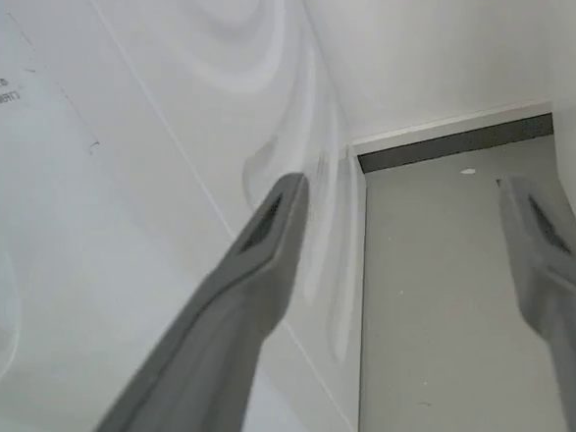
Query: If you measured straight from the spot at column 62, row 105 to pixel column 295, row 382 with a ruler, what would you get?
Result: 264 millimetres.
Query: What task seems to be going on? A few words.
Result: Unclear; the gripper isn't holding anything
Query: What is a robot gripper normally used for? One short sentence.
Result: It is used to grasp and move objects.
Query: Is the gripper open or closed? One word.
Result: Open
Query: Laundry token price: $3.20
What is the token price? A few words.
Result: $3.20
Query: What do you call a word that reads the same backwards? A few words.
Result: A palindrome
